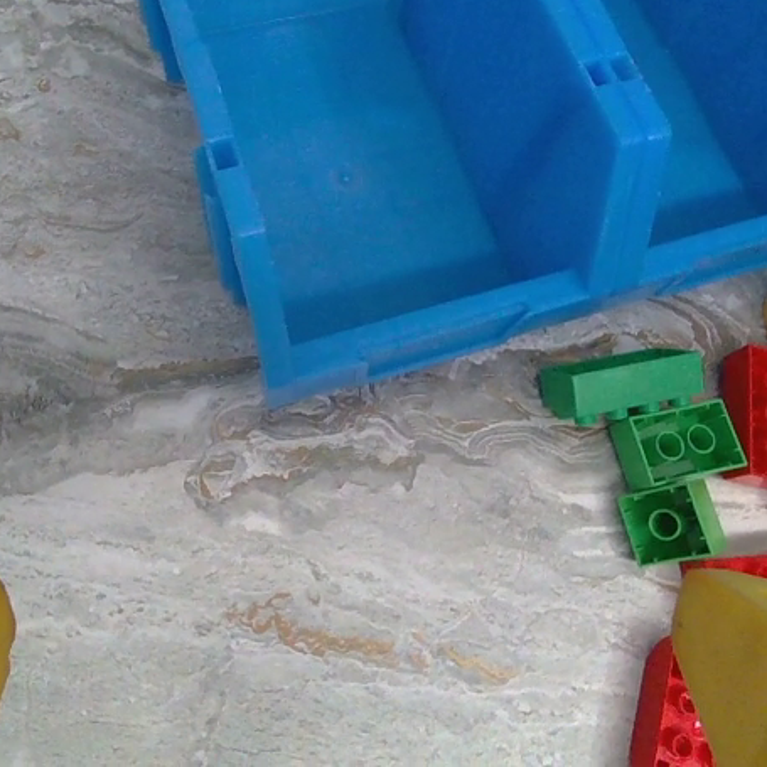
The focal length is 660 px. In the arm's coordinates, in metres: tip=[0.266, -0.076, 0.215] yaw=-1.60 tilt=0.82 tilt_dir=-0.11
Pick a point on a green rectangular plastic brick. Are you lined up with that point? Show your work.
Green rectangular plastic brick: at (638, 380)
Going straight down, the gripper lands at: (301, 615)
Error right in the image: about 0.146 m
Error up in the image: about 0.097 m
Image right, in the arm's axes = (cos(yaw), sin(yaw)) = (cos(-1.60), sin(-1.60)) = (-0.029, -1.000)
Image up, in the arm's axes = (-sin(yaw), cos(yaw)) = (1.000, -0.029)
Move = error right * image right + error up * image up = 0.146 * (-0.029, -1.000) + 0.097 * (1.000, -0.029) = (0.093, -0.149) m
Target = tip + move = (0.266, -0.076) + (0.093, -0.149) = (0.359, -0.225) m
Length of the move = sqrt(0.093^2 + (-0.149)^2) = 0.176 m
Lined up (within 0.02 m)? 0.176 >= 0.02, so no
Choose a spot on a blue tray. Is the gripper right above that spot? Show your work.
Blue tray: at (459, 155)
Going straight down, the gripper lands at: (301, 615)
Error right in the image: about 0.080 m
Error up in the image: about 0.231 m
Image right, in the arm's axes = (cos(yaw), sin(yaw)) = (cos(-1.60), sin(-1.60)) = (-0.029, -1.000)
Image up, in the arm's axes = (-sin(yaw), cos(yaw)) = (1.000, -0.029)
Move = error right * image right + error up * image up = 0.080 * (-0.029, -1.000) + 0.231 * (1.000, -0.029) = (0.229, -0.087) m
Target = tip + move = (0.266, -0.076) + (0.229, -0.087) = (0.495, -0.163) m
Length of the move = sqrt(0.229^2 + (-0.087)^2) = 0.245 m
Lined up (within 0.02 m)? 0.245 >= 0.02, so no
